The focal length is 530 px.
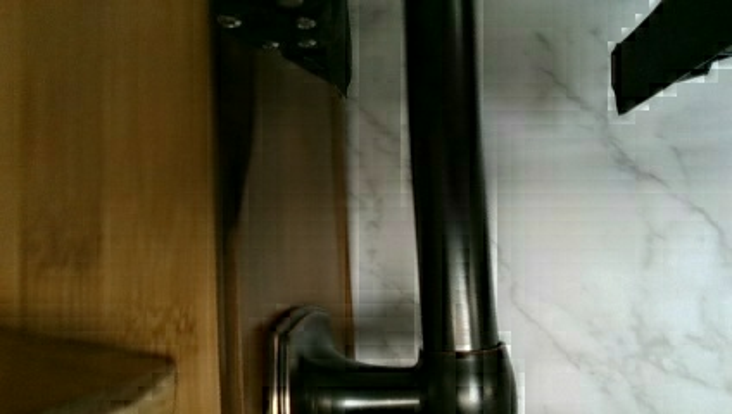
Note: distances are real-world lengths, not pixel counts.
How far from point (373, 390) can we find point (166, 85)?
96 millimetres

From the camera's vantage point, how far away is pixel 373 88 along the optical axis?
24.0 cm

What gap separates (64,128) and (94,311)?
0.135ft

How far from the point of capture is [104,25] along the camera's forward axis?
0.393ft

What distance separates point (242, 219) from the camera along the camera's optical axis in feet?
0.415

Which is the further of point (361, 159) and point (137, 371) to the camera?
point (361, 159)

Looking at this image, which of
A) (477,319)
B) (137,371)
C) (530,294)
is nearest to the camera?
(137,371)

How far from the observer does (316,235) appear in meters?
0.187

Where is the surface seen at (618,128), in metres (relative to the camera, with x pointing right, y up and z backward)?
(0.101, 0.030, -0.221)

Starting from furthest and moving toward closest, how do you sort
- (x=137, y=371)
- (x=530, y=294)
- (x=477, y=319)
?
(x=530, y=294)
(x=477, y=319)
(x=137, y=371)

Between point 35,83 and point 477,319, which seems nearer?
point 35,83

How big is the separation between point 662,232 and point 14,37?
0.226 metres

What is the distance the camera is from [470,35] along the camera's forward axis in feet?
0.510

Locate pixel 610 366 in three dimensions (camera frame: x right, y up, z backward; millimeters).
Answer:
(96, -67, -216)

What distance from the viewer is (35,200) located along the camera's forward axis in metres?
0.120

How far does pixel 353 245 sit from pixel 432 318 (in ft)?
0.297

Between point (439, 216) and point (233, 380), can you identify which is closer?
point (233, 380)

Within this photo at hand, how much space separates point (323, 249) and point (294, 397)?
63mm

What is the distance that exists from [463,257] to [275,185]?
0.057 m

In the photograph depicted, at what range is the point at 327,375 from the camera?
0.149m

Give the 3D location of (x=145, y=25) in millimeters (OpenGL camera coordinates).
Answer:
(-50, 39, -118)

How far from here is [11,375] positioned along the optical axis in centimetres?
9.3

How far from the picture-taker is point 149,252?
11.3 centimetres
